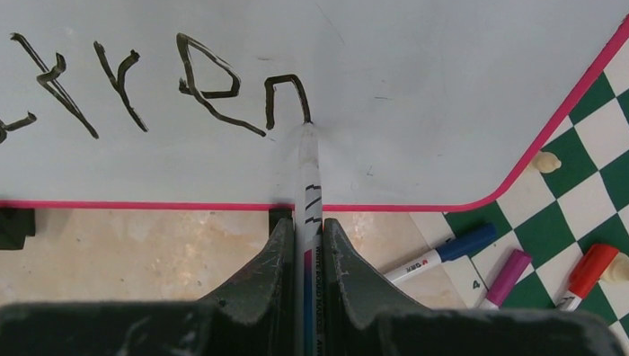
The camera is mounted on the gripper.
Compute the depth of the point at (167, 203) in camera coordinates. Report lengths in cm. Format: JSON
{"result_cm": 22.2}
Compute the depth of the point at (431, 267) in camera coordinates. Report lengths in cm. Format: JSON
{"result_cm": 25.8}
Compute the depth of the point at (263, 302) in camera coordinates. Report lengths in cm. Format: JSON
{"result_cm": 7.1}
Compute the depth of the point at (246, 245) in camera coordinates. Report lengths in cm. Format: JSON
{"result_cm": 25.4}
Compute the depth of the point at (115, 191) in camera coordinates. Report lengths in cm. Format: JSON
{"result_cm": 21.2}
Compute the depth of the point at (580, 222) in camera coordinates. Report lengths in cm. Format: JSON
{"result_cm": 27.3}
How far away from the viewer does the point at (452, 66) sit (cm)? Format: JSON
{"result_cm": 15.3}
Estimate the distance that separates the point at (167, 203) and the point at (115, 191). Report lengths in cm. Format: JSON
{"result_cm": 2.7}
